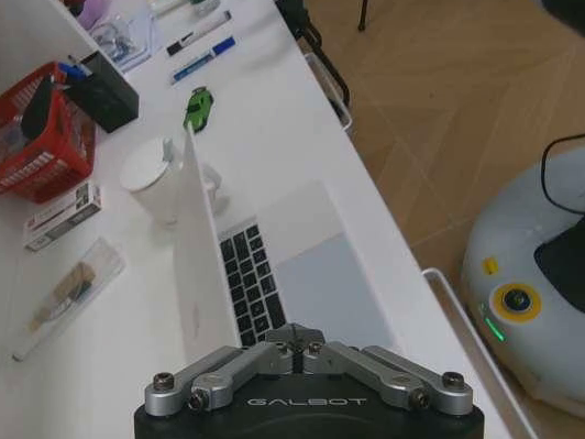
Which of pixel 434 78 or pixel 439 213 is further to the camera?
pixel 434 78

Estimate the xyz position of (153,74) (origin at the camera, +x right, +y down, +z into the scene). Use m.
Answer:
(-0.277, -0.288, 0.854)

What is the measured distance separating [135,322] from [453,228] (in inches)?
38.07

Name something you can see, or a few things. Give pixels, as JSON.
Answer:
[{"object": "lid", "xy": [198, 248]}]

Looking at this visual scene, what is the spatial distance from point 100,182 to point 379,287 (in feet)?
1.751

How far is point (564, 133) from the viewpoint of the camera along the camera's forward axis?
4.188ft

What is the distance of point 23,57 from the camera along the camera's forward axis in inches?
31.08

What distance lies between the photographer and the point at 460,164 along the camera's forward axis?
4.406ft

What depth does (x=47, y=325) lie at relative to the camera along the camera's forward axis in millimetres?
577

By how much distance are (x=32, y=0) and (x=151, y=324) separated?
0.610 meters

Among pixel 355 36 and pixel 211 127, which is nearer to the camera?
pixel 211 127

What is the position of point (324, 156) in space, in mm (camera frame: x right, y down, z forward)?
(40, -79, 551)

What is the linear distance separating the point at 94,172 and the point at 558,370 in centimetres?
91.4

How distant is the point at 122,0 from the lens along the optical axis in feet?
3.740

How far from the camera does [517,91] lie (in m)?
1.418

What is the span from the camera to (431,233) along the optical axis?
1251 millimetres

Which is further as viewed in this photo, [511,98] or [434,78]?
[434,78]

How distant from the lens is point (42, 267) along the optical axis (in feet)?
2.200
